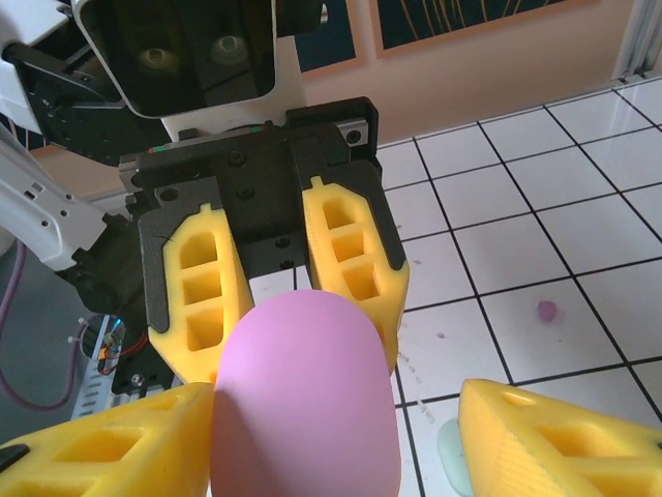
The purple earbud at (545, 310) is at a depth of 40.2 centimeters.
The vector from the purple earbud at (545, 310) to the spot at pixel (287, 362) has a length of 38.3 centimeters.
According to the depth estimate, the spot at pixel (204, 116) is 14.4 centimeters from the camera.
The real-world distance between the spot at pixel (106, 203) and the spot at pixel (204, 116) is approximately 66.1 centimeters.
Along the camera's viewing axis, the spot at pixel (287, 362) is 9.1 centimeters out.
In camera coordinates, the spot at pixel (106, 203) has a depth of 70.6 centimeters.
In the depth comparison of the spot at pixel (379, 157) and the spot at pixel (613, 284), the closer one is the spot at pixel (613, 284).
